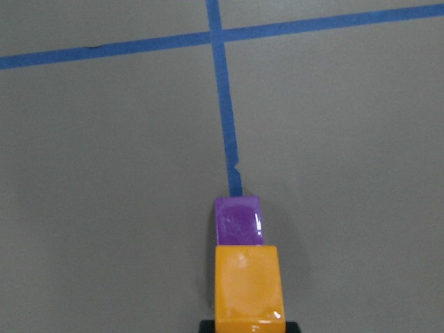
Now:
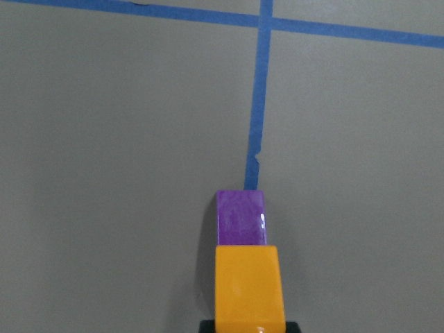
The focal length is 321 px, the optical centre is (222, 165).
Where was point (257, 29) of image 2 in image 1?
[210, 45]
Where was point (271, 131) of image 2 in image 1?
[245, 139]
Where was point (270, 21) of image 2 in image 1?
[221, 34]
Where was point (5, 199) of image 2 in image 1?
[11, 259]
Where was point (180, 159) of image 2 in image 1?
[164, 185]
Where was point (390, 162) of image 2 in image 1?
[365, 143]
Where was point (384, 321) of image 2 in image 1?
[390, 295]
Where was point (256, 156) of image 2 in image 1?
[235, 167]
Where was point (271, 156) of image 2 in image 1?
[250, 163]
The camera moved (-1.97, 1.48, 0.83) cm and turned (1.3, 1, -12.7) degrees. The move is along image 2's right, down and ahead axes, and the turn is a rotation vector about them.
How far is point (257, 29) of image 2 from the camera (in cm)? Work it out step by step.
Match in image 1: (210, 45)
Lens distortion: small
With the camera's turn undone = (210, 45) rotated by (-1.3, -1, 12.7) degrees = (230, 53)
Shift in x = 230 − 257 = -27 px
Pixels from centre = 230 − 222 = 8 px
Depth = (focal length × move right − pixels from centre × move ahead) / shift = (321 × (-1.97) − 8 × 0.83) / (-27) = (-632.37 − 6.64) / (-27) = -639.01 / (-27) = 23.7 cm
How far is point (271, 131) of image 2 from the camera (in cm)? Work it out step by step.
Match in image 1: (245, 139)
Lens distortion: small
With the camera's turn undone = (245, 139) rotated by (-1.3, -1, 12.7) degrees = (244, 151)
Shift in x = 244 − 271 = -27 px
Pixels from centre = 244 − 222 = 22 px
Depth = (focal length × move right − pixels from centre × move ahead) / shift = (321 × (-1.97) − 22 × 0.83) / (-27) = (-632.37 − 18.26) / (-27) = -650.63 / (-27) = 24.1 cm
